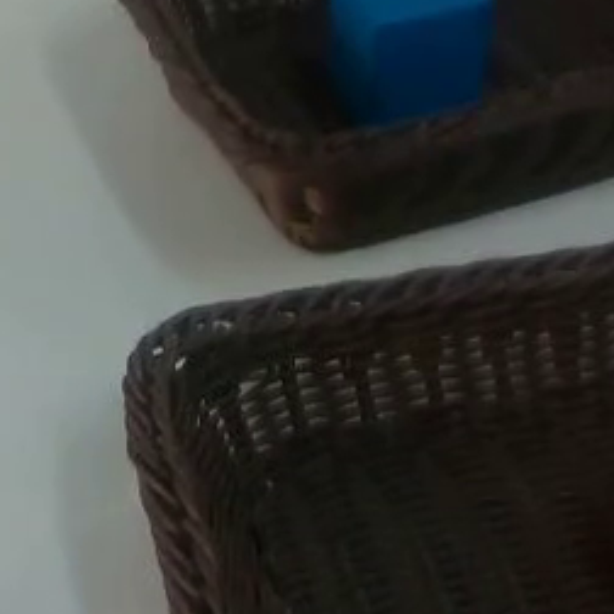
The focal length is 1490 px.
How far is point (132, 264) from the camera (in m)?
0.59
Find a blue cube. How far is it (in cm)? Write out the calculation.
Pixel: (410, 3)
Opposite edges: (329, 47), (494, 14)
Apparent span = √((494 − 329)² + (47 − 14)²) = 168 px
True span ≈ 6.7 cm
Distance from the camera = focal length × true span / apparent span = 1490 × 6.7 / 168 = 59.4 cm
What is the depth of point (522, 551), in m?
0.47
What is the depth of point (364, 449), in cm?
50.2
